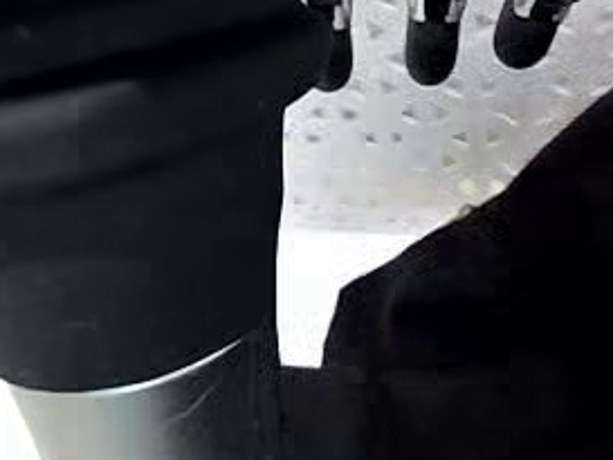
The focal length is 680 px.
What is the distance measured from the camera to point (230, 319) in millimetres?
64

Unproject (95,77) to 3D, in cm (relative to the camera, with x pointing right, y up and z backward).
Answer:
(-1.5, 1.1, -5.1)

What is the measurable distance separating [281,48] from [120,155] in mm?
17

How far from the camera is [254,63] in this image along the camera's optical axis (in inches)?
2.21

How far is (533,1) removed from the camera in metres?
0.12

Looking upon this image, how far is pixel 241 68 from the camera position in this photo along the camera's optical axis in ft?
0.18

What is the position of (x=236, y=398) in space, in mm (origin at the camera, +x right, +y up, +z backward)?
(-7, -16, -67)

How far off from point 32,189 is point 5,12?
0.042 feet

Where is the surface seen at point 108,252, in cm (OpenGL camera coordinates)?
(-1.6, -0.2, -5.7)

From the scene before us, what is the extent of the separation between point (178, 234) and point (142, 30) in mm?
17

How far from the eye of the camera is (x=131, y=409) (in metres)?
0.06

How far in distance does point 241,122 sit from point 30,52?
0.02 metres

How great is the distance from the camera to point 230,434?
67 mm

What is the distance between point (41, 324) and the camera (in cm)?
5.9

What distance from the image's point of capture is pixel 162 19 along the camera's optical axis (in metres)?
0.05

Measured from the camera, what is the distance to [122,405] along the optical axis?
0.06 m

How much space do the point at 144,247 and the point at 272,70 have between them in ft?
0.06
